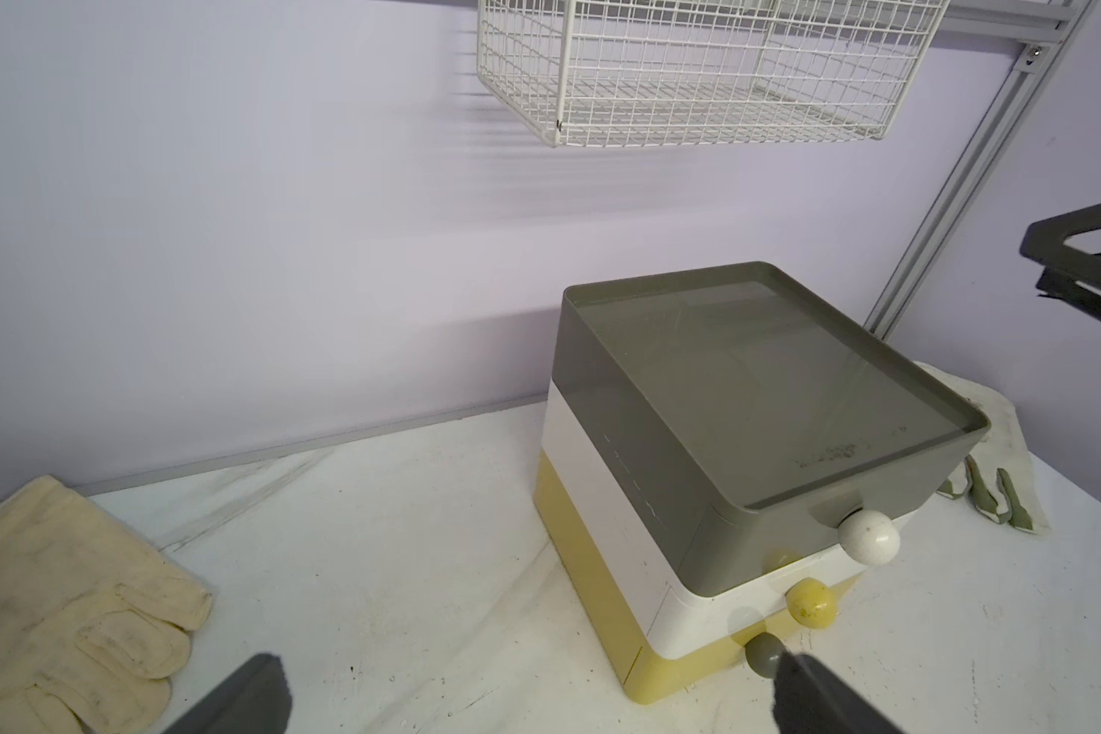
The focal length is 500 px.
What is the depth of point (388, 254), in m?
0.458
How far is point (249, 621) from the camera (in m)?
0.386
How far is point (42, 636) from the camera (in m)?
0.353
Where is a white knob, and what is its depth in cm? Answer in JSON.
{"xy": [869, 537], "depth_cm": 27.1}
